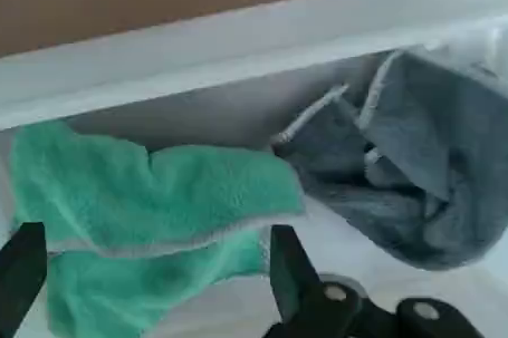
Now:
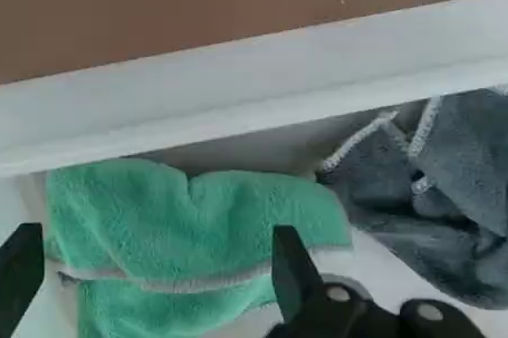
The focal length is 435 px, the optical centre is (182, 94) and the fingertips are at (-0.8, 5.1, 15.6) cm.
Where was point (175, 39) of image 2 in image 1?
[135, 19]
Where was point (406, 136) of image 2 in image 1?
[357, 110]
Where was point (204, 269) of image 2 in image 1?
[163, 235]
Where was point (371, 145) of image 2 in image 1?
[324, 119]
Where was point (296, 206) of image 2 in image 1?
[252, 176]
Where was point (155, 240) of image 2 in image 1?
[116, 210]
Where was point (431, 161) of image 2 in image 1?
[379, 131]
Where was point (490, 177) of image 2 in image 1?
[434, 146]
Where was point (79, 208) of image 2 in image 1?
[43, 182]
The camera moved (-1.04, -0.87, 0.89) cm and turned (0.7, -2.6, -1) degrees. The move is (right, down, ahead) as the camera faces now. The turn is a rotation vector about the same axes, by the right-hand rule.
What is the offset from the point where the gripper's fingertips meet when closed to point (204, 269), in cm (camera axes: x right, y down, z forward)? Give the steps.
In image 1: (163, 235)
Lens distortion: small
Corrected for the turn = (163, 235) rotated by (-0.7, 2.6, 1) degrees = (180, 241)
Parallax in y = 241 − 269 = -28 px
Pixels from centre = 241 − 94 = 147 px
Depth = (focal length × move down − pixels from centre × move ahead) ÷ parallax = (435 × (-0.87) − 147 × 0.89) ÷ (-28) = (-378.45 − 130.83) ÷ (-28) = -509.28 ÷ (-28) = 18.2 cm
Right of the camera = (x − centre x) × depth ÷ focal length = (204 − 182) × 18.2 ÷ 435 = 0.9 cm
Down from the camera = (y − centre y) × depth ÷ focal length = (269 − 94) × 18.2 ÷ 435 = 7.3 cm
From the fingertips = (right, down, depth) − fingertips = (0.9, 7.3, 18.2) − (-0.8, 5.1, 15.6) = (1.7, 2.2, 2.6) cm
Would the fingertips close on that exact spot? no
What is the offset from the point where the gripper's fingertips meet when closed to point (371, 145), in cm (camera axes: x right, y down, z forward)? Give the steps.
In image 1: (324, 119)
Lens distortion: small
Corrected for the turn = (324, 119) rotated by (-0.7, 2.6, 1) degrees = (346, 127)
Parallax in x = 346 − 371 = -25 px
Pixels from centre = 346 − 182 = 164 px
Depth = (focal length × move right − pixels from centre × move ahead) ÷ parallax = (435 × (-1.04) − 164 × 0.89) ÷ (-25) = (-452.4 − 145.96) ÷ (-25) = -598.36 ÷ (-25) = 23.9 cm
Right of the camera = (x − centre x) × depth ÷ focal length = (371 − 182) × 23.9 ÷ 435 = 10.4 cm
Down from the camera = (y − centre y) × depth ÷ focal length = (145 − 94) × 23.9 ÷ 435 = 2.8 cm
From the fingertips = (right, down, depth) − fingertips = (10.4, 2.8, 23.9) − (-0.8, 5.1, 15.6) = (11.2, -2.3, 8.3) cm
Would the fingertips close on that exact spot? no
